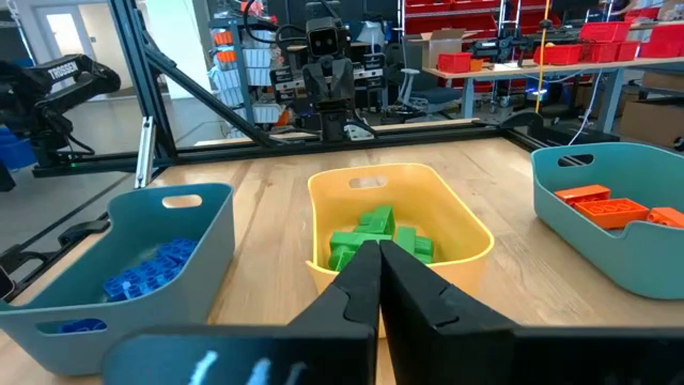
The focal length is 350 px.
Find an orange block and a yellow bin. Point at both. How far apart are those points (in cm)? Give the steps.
Orange block: at (611, 213), depth: about 36.8 cm
Yellow bin: at (414, 190), depth: about 41.0 cm
Gap in the image plane: about 20.7 cm
Depth gap = 41.0 - 36.8 = 4.2 cm
Straight-line distance = sqrt(gap in the image plane^2 + depth gap^2) = sqrt(20.7^2 + 4.2^2) = 21.1 cm
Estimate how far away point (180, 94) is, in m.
5.399
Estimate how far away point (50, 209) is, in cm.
264.8
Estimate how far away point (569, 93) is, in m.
3.705
